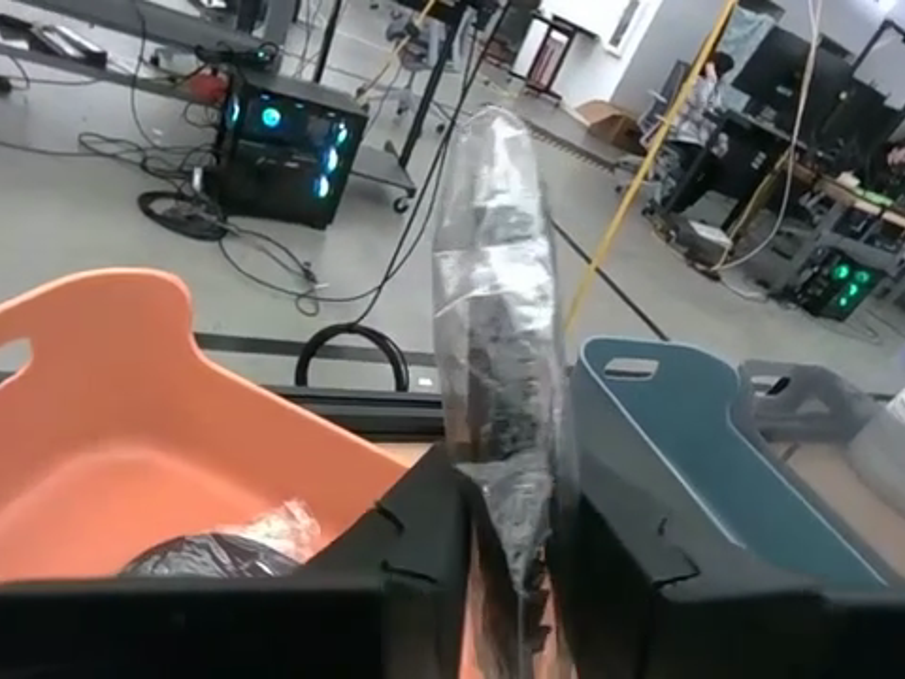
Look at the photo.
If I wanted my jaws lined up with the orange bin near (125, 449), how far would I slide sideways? Should be 14.0 cm to the left.
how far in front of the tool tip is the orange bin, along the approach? 11.9 cm from the fingertips.
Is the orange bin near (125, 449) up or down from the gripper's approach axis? Shift down.
